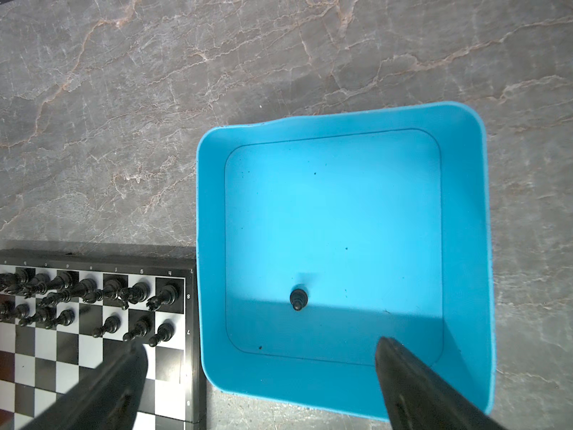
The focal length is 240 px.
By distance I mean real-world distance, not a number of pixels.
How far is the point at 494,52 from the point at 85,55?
1.312ft

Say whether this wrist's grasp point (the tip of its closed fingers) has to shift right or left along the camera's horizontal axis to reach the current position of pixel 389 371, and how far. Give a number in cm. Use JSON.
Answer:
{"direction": "right", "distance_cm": 4.8}

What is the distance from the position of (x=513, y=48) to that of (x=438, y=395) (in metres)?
0.250

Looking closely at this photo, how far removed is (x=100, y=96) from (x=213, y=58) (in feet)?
0.459

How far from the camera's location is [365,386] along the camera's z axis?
0.186 meters

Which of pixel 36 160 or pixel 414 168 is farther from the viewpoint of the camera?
pixel 36 160

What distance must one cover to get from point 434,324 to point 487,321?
0.061m

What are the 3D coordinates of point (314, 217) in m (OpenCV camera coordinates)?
(0.024, 0.002, 0.219)

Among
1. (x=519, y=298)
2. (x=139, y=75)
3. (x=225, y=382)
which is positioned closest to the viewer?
(x=225, y=382)

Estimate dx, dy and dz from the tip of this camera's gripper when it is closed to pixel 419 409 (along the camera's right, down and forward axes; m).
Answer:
(0.050, 0.003, -0.019)

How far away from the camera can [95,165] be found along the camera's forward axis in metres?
0.252

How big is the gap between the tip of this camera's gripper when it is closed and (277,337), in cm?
13.9

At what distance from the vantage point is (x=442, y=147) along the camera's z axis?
0.663 ft

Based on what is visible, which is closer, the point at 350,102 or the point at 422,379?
the point at 422,379

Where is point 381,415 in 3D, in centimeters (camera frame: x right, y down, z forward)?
(5.8, 11.6, 15.7)

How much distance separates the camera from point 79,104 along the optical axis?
255 mm

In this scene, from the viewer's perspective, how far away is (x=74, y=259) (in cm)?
23.9

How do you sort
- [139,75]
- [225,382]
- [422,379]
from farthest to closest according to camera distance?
[139,75] > [225,382] > [422,379]

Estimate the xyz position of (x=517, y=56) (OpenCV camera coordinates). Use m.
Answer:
(0.174, -0.113, 0.204)

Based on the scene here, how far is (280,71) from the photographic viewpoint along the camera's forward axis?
22.6cm

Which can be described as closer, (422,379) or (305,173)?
(422,379)

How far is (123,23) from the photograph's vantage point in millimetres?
248

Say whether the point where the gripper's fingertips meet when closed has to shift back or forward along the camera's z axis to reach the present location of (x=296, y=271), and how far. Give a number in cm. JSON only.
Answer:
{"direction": "forward", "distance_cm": 12.7}

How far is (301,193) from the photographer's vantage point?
0.220 m

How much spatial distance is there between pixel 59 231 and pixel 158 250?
137 millimetres

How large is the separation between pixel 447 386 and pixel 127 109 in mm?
320

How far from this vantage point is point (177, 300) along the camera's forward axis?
22.2 cm
